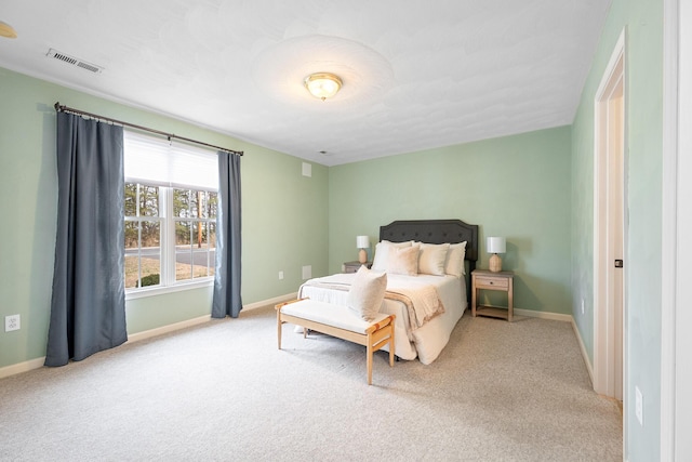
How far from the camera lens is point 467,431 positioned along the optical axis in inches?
67.0

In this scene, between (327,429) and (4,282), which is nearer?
(327,429)

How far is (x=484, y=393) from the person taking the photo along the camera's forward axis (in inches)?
82.2

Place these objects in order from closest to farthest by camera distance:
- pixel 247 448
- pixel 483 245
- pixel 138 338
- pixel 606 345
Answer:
pixel 247 448 < pixel 606 345 < pixel 138 338 < pixel 483 245

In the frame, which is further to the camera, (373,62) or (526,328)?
(526,328)

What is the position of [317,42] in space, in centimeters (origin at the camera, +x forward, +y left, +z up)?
(203, 20, 132)

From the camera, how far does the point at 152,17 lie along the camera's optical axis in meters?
1.82

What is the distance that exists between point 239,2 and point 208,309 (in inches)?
134

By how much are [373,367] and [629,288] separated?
1.84 m

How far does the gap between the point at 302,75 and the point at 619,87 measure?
7.26ft

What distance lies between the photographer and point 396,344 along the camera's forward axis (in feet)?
8.55

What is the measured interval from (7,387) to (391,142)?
4.62 m

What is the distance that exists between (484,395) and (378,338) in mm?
836

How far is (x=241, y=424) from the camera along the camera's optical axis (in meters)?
1.78

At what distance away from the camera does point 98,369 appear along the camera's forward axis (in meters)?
2.47

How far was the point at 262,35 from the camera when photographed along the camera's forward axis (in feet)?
6.48

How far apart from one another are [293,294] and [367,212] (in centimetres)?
195

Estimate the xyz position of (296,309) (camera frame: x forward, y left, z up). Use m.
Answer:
(2.78, 0.47, -0.76)

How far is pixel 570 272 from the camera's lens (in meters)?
3.63

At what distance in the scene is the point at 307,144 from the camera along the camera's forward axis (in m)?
4.48

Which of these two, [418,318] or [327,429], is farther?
[418,318]

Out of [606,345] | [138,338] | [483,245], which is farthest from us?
[483,245]

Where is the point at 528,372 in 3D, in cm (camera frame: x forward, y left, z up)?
(238, -149, -116)
